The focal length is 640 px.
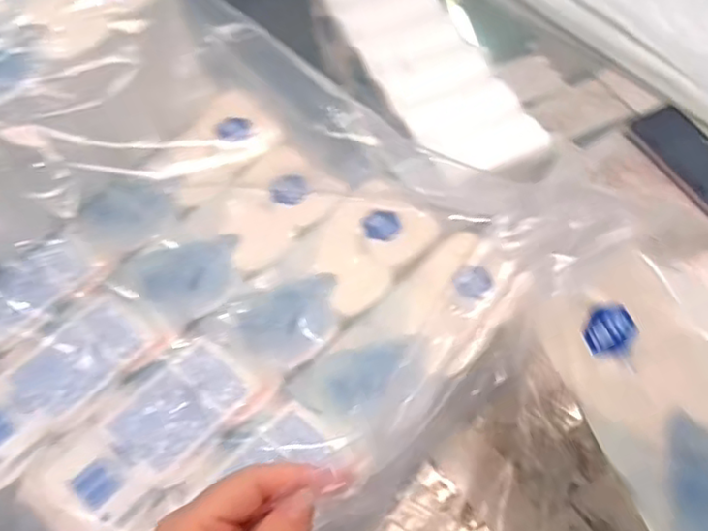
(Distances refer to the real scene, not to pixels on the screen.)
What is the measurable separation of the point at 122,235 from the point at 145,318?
0.273 feet

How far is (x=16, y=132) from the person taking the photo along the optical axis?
0.50 m

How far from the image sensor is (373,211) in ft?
1.92

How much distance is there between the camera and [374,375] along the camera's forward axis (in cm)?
49.6

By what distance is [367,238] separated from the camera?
0.57m

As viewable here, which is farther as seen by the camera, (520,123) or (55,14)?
(520,123)

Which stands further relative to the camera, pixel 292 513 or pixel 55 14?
pixel 55 14

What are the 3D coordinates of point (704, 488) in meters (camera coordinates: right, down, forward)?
(0.191, 0.122, 0.322)

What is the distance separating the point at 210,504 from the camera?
27.2 cm

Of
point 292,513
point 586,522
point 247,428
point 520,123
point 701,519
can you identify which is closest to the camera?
point 292,513

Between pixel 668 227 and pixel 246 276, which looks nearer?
pixel 246 276

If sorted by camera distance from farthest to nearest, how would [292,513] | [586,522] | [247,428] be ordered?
[586,522] > [247,428] > [292,513]

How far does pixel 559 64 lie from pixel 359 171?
1.275 ft

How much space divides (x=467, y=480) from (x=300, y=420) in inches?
7.33

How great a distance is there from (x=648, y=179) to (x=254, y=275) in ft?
1.55

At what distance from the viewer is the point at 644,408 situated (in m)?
0.35

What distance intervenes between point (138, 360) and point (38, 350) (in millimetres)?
79

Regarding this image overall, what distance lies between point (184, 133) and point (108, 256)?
0.499 feet

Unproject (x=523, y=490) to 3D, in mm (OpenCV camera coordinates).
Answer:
(154, 205, 552)

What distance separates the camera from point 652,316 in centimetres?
36.9

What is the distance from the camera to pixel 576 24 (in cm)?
86.8

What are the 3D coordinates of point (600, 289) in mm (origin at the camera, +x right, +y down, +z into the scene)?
(157, 16, 397)

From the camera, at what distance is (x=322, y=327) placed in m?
0.52
